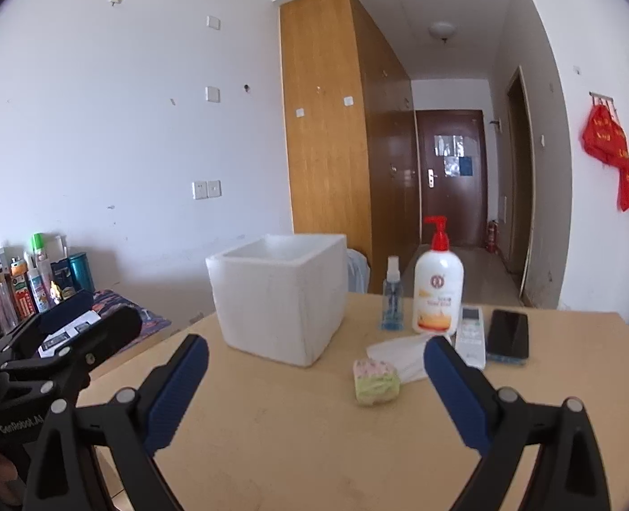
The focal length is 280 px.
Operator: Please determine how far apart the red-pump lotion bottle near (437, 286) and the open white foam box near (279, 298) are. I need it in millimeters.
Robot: 240 mm
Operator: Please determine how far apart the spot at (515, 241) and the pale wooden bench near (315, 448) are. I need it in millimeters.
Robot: 3089 mm
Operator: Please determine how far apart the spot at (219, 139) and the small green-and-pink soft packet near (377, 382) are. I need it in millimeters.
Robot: 1417 mm
